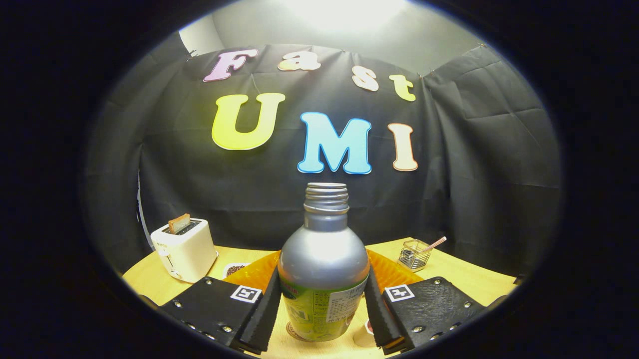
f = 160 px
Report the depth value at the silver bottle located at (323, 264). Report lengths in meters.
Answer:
0.082 m
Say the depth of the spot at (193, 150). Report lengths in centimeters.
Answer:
49.1 cm
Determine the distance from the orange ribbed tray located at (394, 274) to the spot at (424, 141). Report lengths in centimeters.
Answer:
96.7 cm
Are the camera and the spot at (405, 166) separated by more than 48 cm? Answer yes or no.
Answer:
yes
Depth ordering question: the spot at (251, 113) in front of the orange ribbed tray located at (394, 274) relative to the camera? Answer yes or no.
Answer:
no
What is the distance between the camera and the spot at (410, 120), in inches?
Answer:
30.6 in
